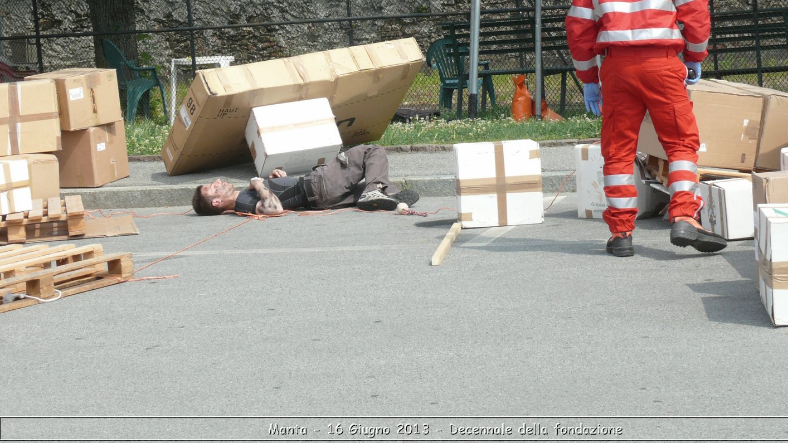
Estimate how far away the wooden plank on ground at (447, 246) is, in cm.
1338.3
